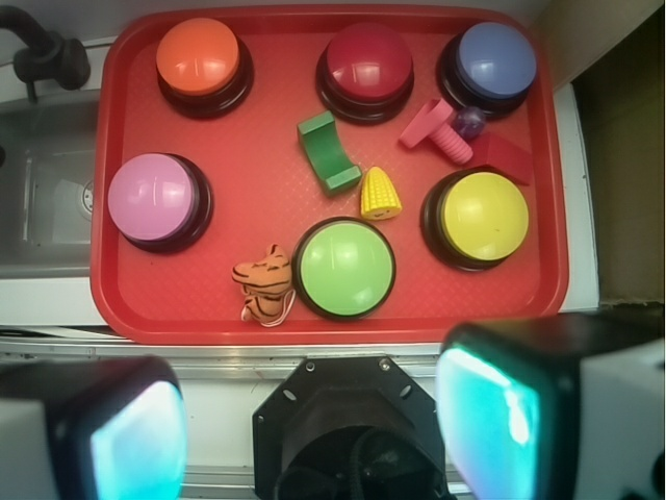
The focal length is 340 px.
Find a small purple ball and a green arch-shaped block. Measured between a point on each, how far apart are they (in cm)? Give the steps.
Small purple ball: pixel (470, 124), depth ≈ 28.3 cm
Green arch-shaped block: pixel (330, 153), depth ≈ 29.3 cm
Offset across the image ≈ 12.1 cm
Depth offset = 29.3 − 28.3 = 1.0 cm
Straight-line distance = √(offset across the image² + depth offset²) = √(12.1² + 1.0²) = 12.1 cm
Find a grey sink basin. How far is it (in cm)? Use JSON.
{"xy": [47, 208], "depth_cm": 31.5}
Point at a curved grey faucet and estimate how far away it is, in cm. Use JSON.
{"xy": [42, 53], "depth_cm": 28.9}
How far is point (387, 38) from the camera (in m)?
0.279
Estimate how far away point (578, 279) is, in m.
0.307
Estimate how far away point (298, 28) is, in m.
0.311
